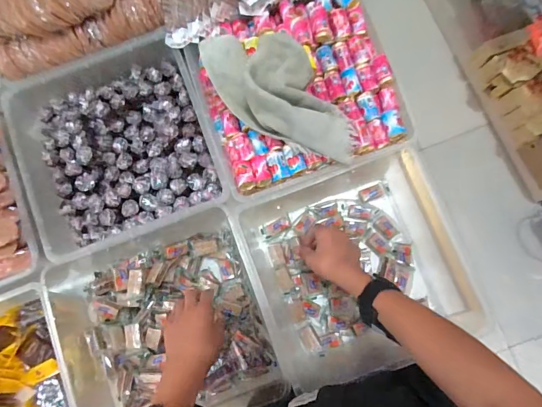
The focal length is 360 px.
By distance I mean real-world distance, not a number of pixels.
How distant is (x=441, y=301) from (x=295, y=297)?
23.9 centimetres

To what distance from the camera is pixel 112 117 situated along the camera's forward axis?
0.608 meters

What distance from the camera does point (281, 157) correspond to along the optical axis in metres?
0.521

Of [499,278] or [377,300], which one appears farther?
[499,278]

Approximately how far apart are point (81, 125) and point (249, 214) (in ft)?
1.051

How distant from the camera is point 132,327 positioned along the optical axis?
0.565m

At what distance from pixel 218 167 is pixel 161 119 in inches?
6.00

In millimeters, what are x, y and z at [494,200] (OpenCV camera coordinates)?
(746, -11, 1198)

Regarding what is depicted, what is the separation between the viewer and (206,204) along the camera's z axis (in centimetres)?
54.6

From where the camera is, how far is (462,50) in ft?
3.940

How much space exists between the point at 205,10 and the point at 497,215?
113.9 cm

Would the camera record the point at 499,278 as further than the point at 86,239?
Yes

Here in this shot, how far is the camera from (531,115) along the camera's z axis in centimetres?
100.9

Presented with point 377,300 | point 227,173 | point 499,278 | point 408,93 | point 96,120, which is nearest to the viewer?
point 377,300

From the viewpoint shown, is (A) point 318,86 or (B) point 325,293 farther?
(B) point 325,293

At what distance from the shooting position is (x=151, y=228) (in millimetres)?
554

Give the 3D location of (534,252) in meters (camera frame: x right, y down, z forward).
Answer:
(0.852, 0.157, 1.163)

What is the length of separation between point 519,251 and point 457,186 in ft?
0.941

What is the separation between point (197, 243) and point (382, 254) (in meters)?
0.318

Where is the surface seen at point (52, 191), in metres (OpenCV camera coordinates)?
(-0.360, -0.020, 0.592)

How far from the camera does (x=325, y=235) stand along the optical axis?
0.550 metres

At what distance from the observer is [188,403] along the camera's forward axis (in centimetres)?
42.7

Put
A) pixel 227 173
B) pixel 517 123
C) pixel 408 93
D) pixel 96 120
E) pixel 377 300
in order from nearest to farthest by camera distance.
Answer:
pixel 377 300 < pixel 227 173 < pixel 96 120 < pixel 517 123 < pixel 408 93
